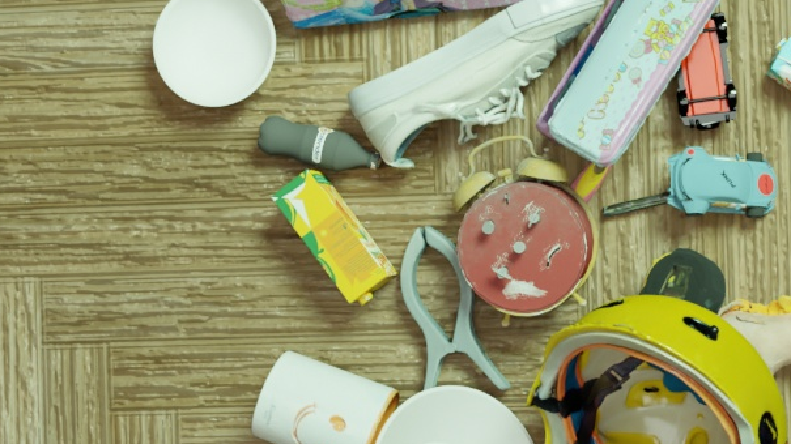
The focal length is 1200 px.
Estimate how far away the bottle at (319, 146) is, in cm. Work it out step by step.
Endpoints: (258, 133), (380, 161)
Real size ~ 11.1 cm
Apparent size = sqrt((380 - 258)**2 + (161 - 133)**2) = 125 px
Depth = focal length * real size / apparent size = 1200 * 11.1 / 125 = 106.6 cm
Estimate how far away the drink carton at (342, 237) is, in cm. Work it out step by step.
Endpoints: (286, 183), (372, 297)
Real size ~ 12.6 cm
Apparent size = sqrt((372 - 286)**2 + (297 - 183)**2) = 143 px
Depth = focal length * real size / apparent size = 1200 * 12.6 / 143 = 105.7 cm
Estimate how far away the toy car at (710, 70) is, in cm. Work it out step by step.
Endpoints: (714, 13), (728, 121)
Real size ~ 9.5 cm
Apparent size = sqrt((728 - 714)**2 + (121 - 13)**2) = 109 px
Depth = focal length * real size / apparent size = 1200 * 9.5 / 109 = 104.6 cm
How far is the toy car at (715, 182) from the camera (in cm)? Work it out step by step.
Endpoints: (669, 179), (777, 184)
Real size ~ 9.3 cm
Apparent size = sqrt((777 - 669)**2 + (184 - 179)**2) = 108 px
Depth = focal length * real size / apparent size = 1200 * 9.3 / 108 = 103.3 cm
